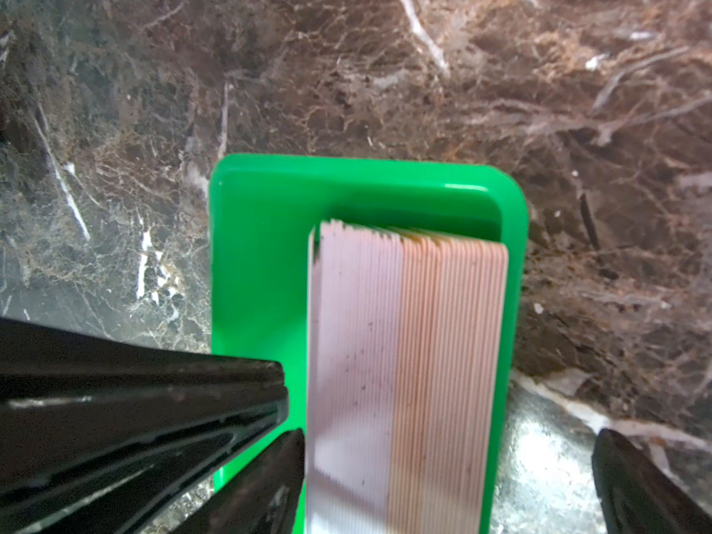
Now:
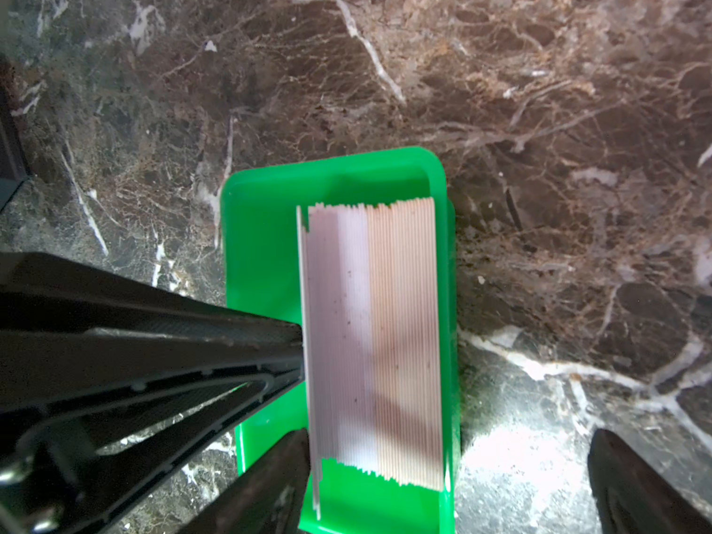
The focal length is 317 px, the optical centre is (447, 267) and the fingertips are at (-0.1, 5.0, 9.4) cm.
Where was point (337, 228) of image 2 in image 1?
[359, 262]
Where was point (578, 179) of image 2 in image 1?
[686, 187]
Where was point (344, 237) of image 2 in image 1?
[367, 277]
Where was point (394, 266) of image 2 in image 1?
[436, 327]
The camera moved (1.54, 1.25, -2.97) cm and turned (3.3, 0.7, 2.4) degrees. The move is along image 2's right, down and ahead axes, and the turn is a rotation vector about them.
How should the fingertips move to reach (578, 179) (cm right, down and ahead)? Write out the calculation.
Match in image 1: (686, 187)
Lens distortion: small
With the camera's turn undone = (686, 187) rotated by (-3.3, -0.7, -2.4) degrees = (674, 197)
Shift in x = 674 − 578 = 96 px
Pixels from centre = 674 − 447 = 227 px
Depth = (focal length × move right − pixels from centre × move ahead) ÷ shift = (317 × 1.54 − 227 × (-2.97)) ÷ 96 = (488.18 − (-674.19)) ÷ 96 = 1162.37 ÷ 96 = 12.1 cm
Right of the camera ≈ 5.0 cm
Down from the camera ≈ -3.2 cm
Offset = (right, down, depth) − fingertips = (5.0, -3.2, 12.1) − (-0.1, 5.0, 9.4) = (5.1, -8.2, 2.7) cm
Would the fingertips close on that exact spot? no
